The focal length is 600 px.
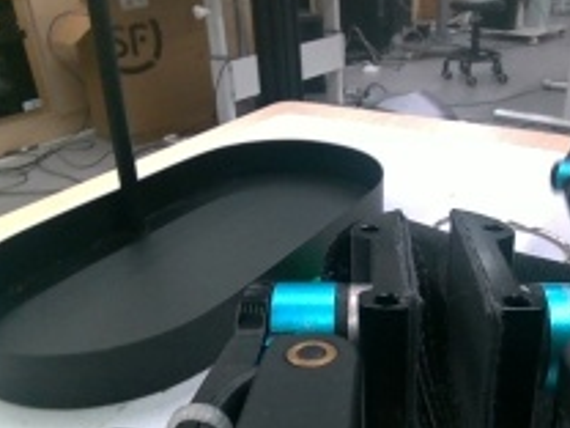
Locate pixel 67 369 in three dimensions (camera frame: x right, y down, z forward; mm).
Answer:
(-90, 65, 260)

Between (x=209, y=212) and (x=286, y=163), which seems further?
(x=286, y=163)

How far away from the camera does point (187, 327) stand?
0.273 meters

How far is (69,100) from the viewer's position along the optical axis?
2705 millimetres

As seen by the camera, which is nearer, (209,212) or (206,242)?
(206,242)

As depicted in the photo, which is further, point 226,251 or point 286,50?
point 286,50

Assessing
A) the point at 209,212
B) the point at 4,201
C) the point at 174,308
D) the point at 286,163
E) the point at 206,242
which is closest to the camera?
the point at 174,308

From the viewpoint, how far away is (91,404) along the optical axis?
0.885 feet

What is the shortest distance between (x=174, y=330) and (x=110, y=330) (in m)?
0.070

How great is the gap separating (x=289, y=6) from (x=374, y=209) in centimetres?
114.6

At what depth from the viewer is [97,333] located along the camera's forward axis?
12.69 inches

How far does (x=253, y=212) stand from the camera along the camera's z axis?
44.7 cm

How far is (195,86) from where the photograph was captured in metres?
2.740

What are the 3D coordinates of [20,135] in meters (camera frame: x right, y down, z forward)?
(-1.047, -0.306, 2.609)

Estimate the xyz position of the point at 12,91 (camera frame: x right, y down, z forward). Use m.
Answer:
(-1.070, -0.479, 2.604)

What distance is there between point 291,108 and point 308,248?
1.335 ft

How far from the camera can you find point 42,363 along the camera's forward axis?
0.260 metres

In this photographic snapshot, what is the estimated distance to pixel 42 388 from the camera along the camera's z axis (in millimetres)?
266

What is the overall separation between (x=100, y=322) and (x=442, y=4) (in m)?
3.547

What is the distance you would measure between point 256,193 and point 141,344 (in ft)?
0.757

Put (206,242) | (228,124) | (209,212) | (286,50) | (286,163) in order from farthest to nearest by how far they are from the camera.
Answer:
(286,50), (228,124), (286,163), (209,212), (206,242)

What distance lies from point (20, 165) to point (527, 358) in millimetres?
2665

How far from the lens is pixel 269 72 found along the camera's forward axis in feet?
4.846
